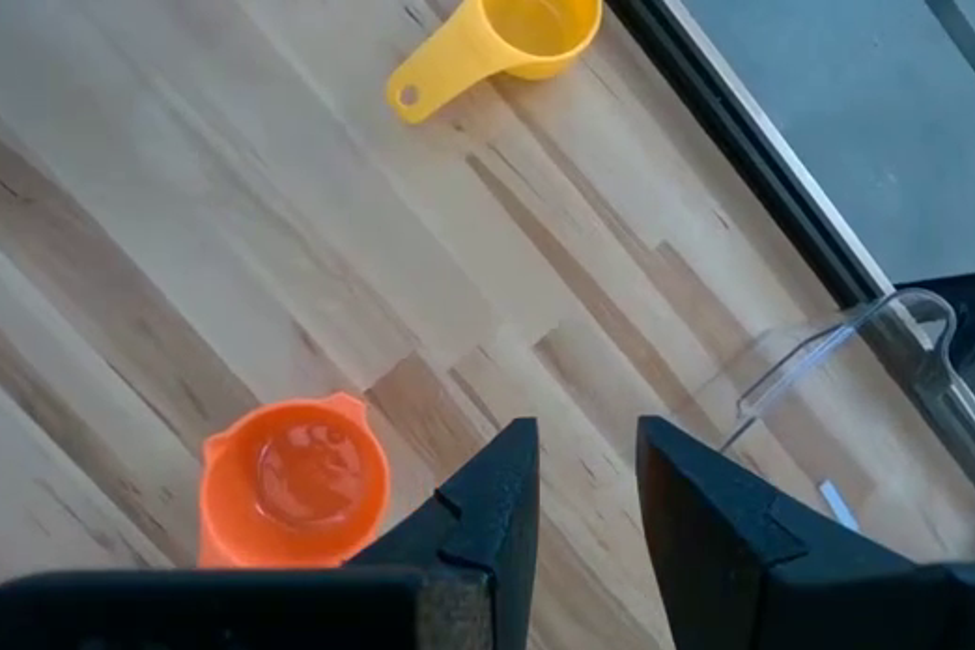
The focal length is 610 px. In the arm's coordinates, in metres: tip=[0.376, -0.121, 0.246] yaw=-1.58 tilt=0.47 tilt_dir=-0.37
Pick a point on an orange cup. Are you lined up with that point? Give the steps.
Orange cup: pixel (294, 479)
Going straight down, the gripper lands at: (477, 402)
Error right in the picture ≈ -0.103 m
Error up in the picture ≈ -0.042 m
Picture right, in the arm's axes = (cos(yaw), sin(yaw)) = (cos(-1.58), sin(-1.58)) = (-0.009, -1.000)
Picture up, in the arm's axes = (-sin(yaw), cos(yaw)) = (1.000, -0.009)
Move = error right × picture right + error up × picture up = -0.103 × (-0.009, -1.000) + (-0.042) × (1.000, -0.009) = (-0.041, 0.103) m
New position = tip + move = (0.376, -0.121) + (-0.041, 0.103) = (0.335, -0.018) m
Length of the move = √((-0.041)² + 0.103²) = 0.111 m
Lined up (within 0.02 m)? 0.111 ≥ 0.02, so no
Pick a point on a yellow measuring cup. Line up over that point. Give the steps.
Yellow measuring cup: pixel (447, 62)
Going straight down, the gripper lands at: (477, 402)
Error right in the picture ≈ -0.022 m
Error up in the picture ≈ 0.186 m
Picture right, in the arm's axes = (cos(yaw), sin(yaw)) = (cos(-1.58), sin(-1.58)) = (-0.009, -1.000)
Picture up, in the arm's axes = (-sin(yaw), cos(yaw)) = (1.000, -0.009)
Move = error right × picture right + error up × picture up = -0.022 × (-0.009, -1.000) + 0.186 × (1.000, -0.009) = (0.186, 0.020) m
New position = tip + move = (0.376, -0.121) + (0.186, 0.020) = (0.562, -0.101) m
Length of the move = √(0.186² + 0.020²) = 0.187 m
Lined up to begin with (within 0.02 m)? 0.187 ≥ 0.02, so no
